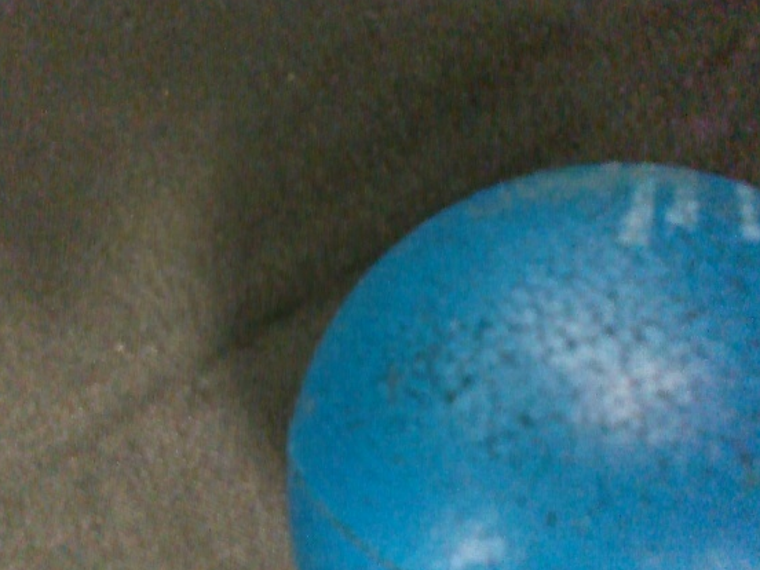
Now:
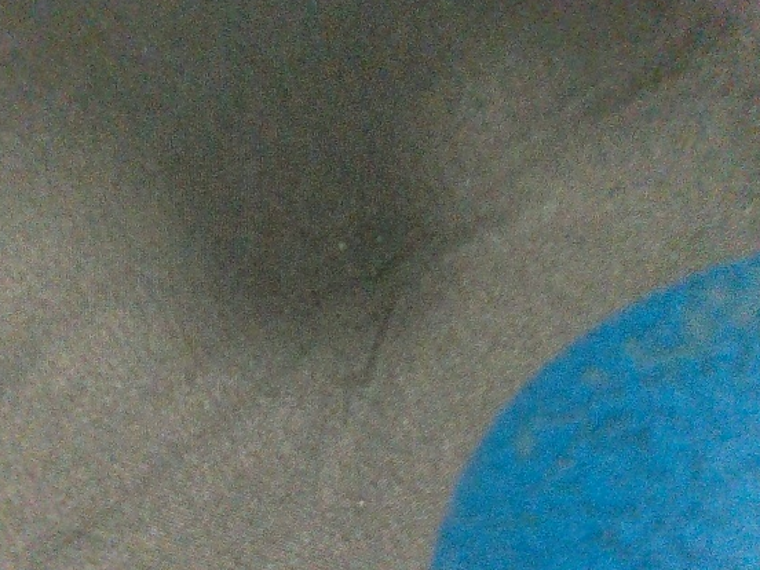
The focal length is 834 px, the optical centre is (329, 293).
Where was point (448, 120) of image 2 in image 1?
out of view
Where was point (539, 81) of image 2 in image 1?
out of view
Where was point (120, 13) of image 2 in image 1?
out of view
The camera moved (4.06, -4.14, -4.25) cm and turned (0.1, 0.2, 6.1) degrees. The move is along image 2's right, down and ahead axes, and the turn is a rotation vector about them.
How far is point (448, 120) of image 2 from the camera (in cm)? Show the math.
Match in image 1: out of view, so can't triangulate
Depth: about 15.4 cm
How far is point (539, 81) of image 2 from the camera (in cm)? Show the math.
Match in image 1: out of view, so can't triangulate
Depth: about 15.3 cm
